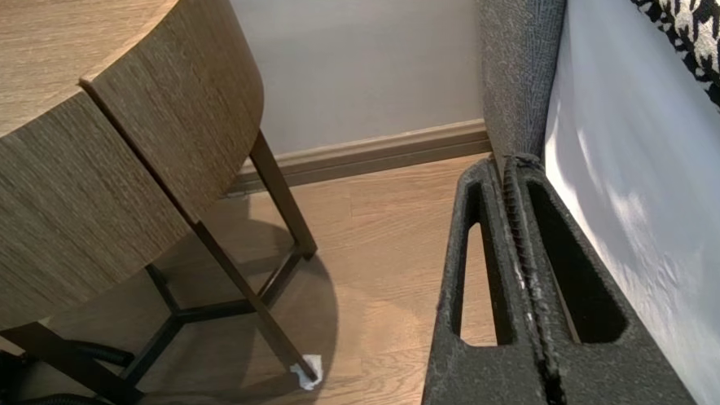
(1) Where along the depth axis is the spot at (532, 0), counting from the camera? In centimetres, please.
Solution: 39.4
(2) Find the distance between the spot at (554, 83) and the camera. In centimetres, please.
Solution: 46.7
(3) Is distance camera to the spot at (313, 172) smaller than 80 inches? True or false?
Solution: true
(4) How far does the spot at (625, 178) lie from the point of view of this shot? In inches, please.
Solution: 13.1
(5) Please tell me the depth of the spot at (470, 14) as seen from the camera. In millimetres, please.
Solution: 760
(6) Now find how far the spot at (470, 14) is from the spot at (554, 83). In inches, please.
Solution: 13.4
